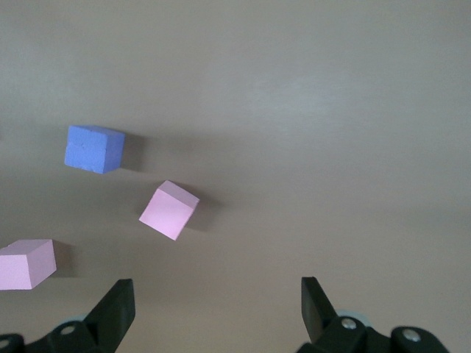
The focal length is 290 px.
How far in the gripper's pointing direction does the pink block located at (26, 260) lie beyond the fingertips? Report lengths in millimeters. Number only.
267
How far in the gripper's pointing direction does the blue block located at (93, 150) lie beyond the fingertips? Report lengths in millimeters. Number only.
247
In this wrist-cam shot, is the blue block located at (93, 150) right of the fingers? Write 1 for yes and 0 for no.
0
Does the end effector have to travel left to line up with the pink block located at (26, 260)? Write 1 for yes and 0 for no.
1
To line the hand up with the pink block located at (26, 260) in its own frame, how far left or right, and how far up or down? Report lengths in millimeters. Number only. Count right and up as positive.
[-313, -100]
